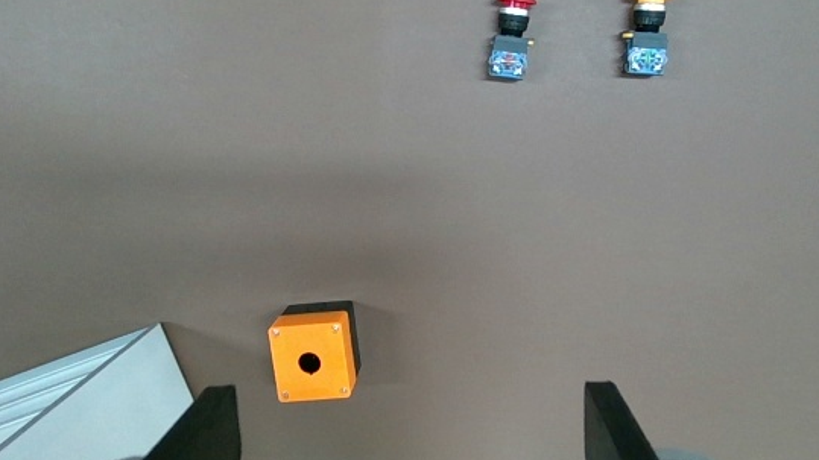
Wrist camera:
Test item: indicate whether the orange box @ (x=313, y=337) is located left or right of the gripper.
Left.
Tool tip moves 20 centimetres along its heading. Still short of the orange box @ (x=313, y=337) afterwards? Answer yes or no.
Yes.
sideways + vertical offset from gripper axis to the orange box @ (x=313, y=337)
11.7 centimetres to the left and 13.8 centimetres down.
